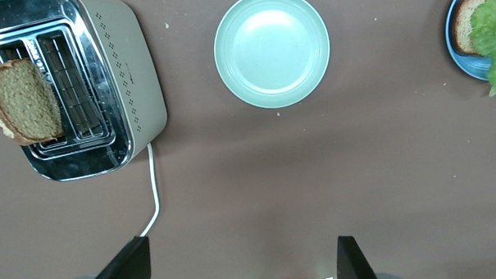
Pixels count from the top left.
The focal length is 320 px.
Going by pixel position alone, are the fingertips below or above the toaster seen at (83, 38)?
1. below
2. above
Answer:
1.
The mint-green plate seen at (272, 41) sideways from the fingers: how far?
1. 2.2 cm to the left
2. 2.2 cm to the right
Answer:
2.
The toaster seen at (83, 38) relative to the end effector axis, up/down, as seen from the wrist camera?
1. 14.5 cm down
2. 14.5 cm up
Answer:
2.
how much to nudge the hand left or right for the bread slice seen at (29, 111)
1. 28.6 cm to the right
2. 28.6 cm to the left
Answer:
2.
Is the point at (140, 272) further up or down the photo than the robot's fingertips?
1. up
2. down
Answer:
2.
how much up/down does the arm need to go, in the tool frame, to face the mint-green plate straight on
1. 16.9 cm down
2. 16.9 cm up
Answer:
2.
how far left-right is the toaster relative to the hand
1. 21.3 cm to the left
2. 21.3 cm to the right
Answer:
1.
